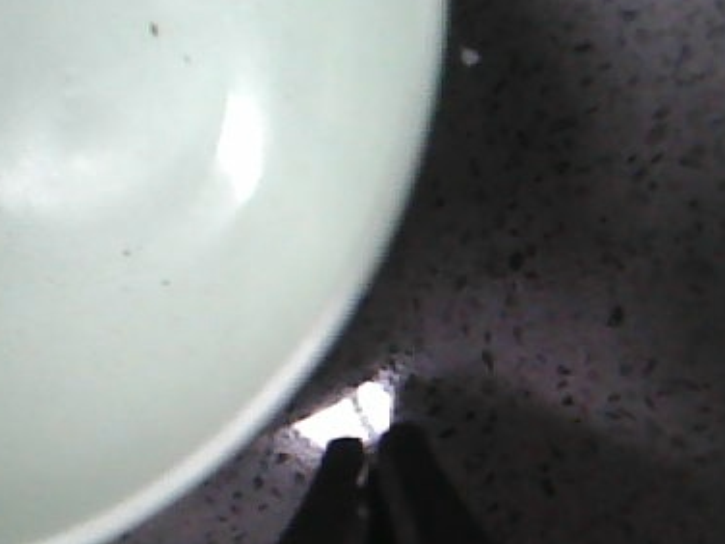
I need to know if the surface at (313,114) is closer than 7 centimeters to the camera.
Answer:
nope
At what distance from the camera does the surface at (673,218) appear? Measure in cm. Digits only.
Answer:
14.8
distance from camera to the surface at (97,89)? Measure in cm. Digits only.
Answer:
15.6
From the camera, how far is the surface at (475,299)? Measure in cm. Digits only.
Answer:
15.2
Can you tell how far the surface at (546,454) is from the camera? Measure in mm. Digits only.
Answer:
150
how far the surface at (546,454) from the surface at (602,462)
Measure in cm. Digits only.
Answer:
0.9
